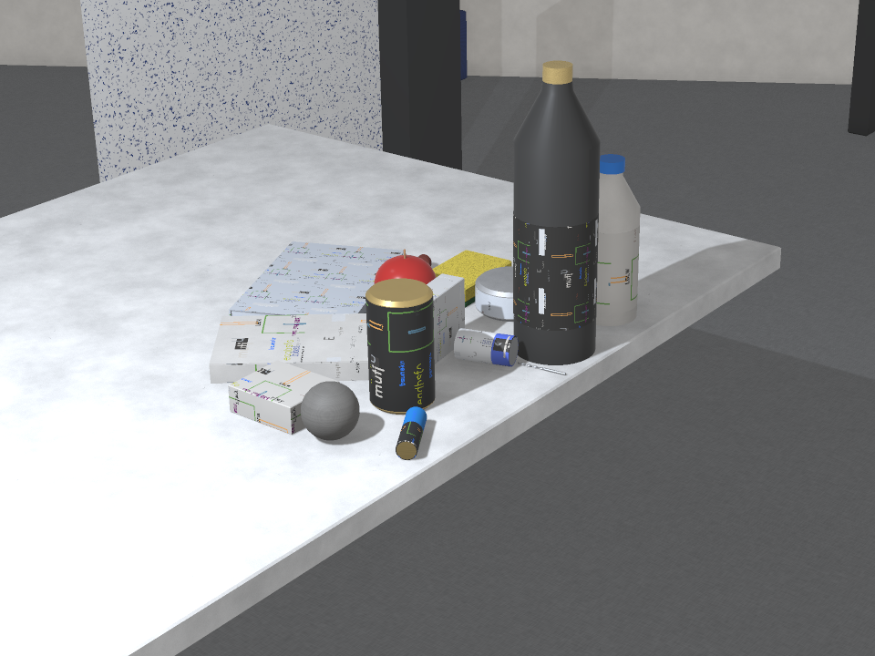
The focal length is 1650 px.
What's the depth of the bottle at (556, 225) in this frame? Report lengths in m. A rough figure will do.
1.7

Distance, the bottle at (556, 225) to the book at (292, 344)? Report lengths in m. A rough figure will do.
0.3

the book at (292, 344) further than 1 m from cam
Yes

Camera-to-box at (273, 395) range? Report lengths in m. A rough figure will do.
1.6

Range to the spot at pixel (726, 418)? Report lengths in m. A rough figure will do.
3.0

